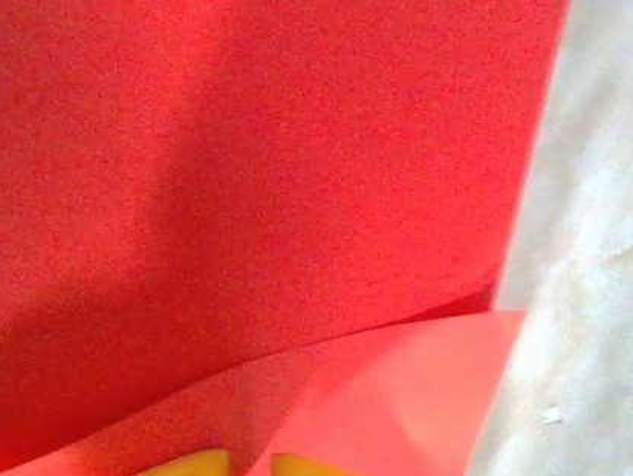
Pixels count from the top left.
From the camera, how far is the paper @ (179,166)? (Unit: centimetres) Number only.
7.1

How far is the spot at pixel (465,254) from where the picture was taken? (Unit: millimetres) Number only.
114

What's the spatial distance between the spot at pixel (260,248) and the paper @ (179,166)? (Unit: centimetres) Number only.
1.8

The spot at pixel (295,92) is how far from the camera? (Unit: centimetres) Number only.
7.9

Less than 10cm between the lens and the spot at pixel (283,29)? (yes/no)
Yes

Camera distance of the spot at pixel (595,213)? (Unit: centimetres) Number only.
14.2

